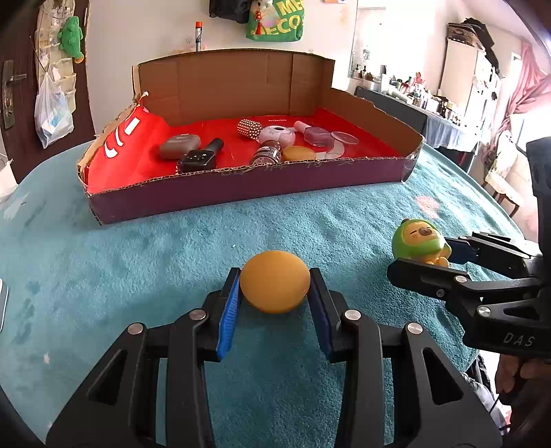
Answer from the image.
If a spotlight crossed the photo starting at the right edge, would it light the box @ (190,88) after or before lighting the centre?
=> after
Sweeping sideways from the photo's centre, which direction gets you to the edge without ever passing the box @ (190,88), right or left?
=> right
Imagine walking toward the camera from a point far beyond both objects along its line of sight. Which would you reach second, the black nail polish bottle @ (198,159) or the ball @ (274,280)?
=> the ball
